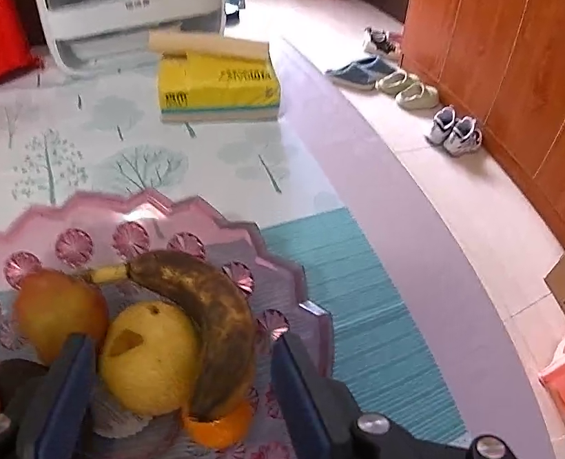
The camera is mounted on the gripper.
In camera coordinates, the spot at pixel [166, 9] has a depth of 0.47m.
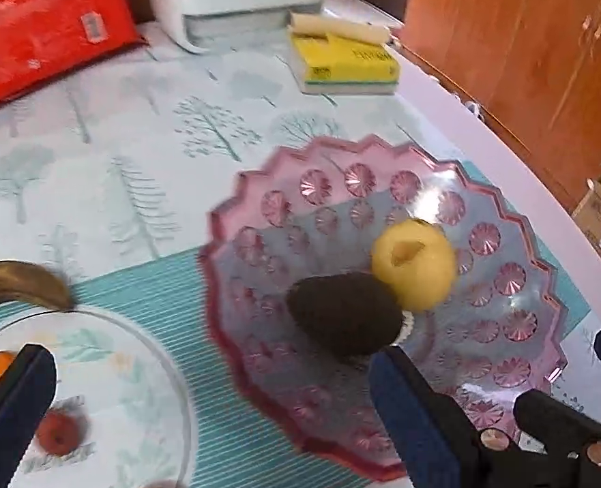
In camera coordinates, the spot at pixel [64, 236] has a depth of 0.33m.
